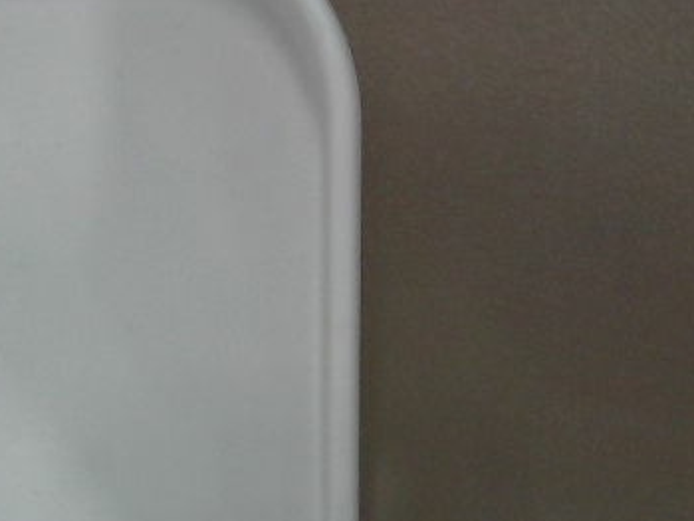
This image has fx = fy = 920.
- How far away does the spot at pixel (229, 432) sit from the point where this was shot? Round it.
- 7 in
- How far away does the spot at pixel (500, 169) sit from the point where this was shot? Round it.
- 7 in
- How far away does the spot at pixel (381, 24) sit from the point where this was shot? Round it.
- 7 in
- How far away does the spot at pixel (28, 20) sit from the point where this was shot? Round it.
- 7 in
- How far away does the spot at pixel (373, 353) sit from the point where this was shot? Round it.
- 8 in
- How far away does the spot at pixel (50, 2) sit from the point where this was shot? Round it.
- 7 in
